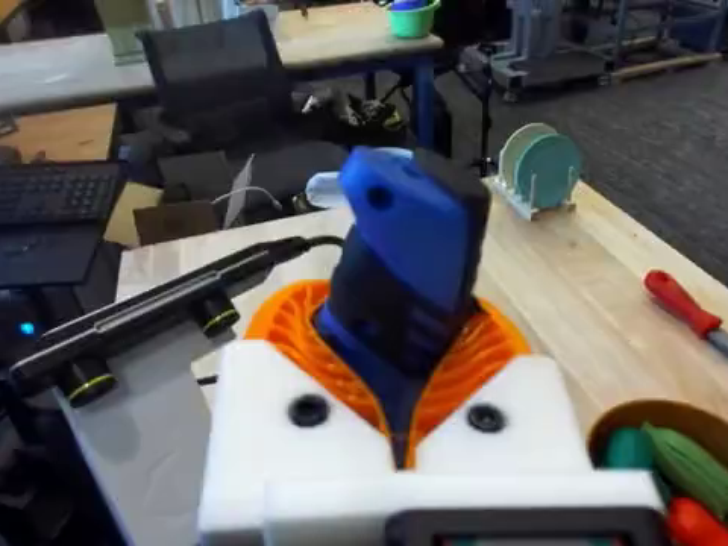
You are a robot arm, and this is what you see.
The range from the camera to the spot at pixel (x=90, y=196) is 3.2 feet.
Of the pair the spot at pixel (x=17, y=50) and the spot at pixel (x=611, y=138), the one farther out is the spot at pixel (x=611, y=138).
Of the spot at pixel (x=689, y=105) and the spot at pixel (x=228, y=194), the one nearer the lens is the spot at pixel (x=228, y=194).
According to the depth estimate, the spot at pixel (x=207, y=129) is 6.9 feet from the camera.
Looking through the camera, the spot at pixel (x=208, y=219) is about 3.6 feet away.
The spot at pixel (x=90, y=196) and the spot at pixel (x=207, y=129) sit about 3.9 feet from each other.
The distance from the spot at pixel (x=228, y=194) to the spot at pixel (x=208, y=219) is 0.4 feet.
